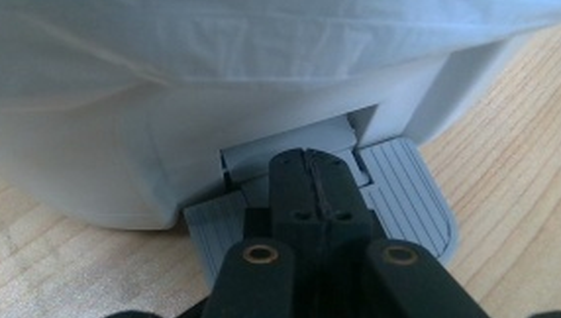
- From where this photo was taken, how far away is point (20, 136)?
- approx. 6.3 cm
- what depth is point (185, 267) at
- approx. 11.5 cm
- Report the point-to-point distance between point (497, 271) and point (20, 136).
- approx. 11.9 cm
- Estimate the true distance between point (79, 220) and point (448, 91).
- approx. 10.4 cm
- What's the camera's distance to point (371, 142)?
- approx. 11.3 cm
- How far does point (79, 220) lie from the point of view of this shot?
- approx. 11.9 cm
